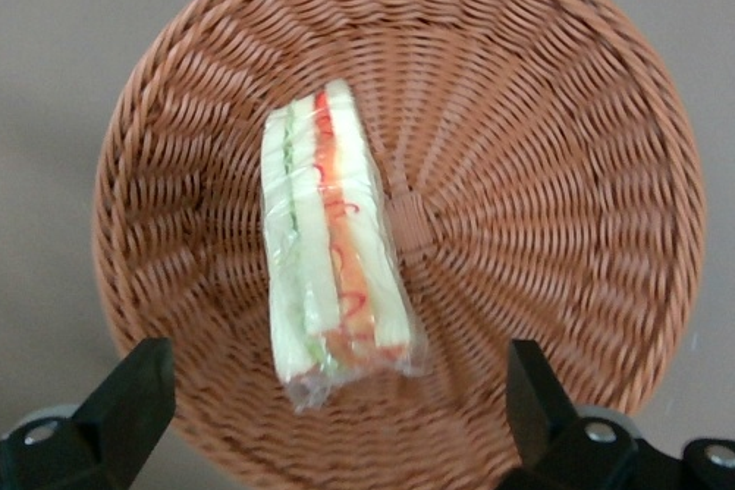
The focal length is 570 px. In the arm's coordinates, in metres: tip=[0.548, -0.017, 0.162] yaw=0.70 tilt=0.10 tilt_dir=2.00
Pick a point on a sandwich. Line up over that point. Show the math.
Sandwich: at (333, 241)
Spot straight below the gripper: (349, 305)
Gap right in the picture ≈ -0.006 m
Gap up in the picture ≈ 0.019 m
Picture right, in the arm's axes = (cos(yaw), sin(yaw)) = (cos(0.70), sin(0.70)) = (0.765, 0.644)
Picture up, in the arm's axes = (-sin(yaw), cos(yaw)) = (-0.644, 0.765)
Move = gap right · picture right + gap up · picture up = -0.006 · (0.765, 0.644) + 0.019 · (-0.644, 0.765) = (-0.017, 0.011) m
Goal = tip + move = (0.548, -0.017) + (-0.017, 0.011) = (0.531, -0.006) m
Length of the move = √((-0.017)² + 0.011²) = 0.02025 m
Lined up before the move (within 0.02 m)? 0.02025 ≥ 0.02, so no
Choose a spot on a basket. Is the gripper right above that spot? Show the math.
Basket: at (543, 99)
Spot straight below the gripper: (349, 305)
Gap right in the picture ≈ 0.103 m
Gap up in the picture ≈ 0.077 m
Picture right, in the arm's axes = (cos(yaw), sin(yaw)) = (cos(0.70), sin(0.70)) = (0.765, 0.644)
Picture up, in the arm's axes = (-sin(yaw), cos(yaw)) = (-0.644, 0.765)
Move = gap right · picture right + gap up · picture up = 0.103 · (0.765, 0.644) + 0.077 · (-0.644, 0.765) = (0.029, 0.125) m
Goal = tip + move = (0.548, -0.017) + (0.029, 0.125) = (0.577, 0.108) m
Length of the move = √(0.029² + 0.125²) = 0.128 m
Lined up (within 0.02 m)? 0.128 ≥ 0.02, so no
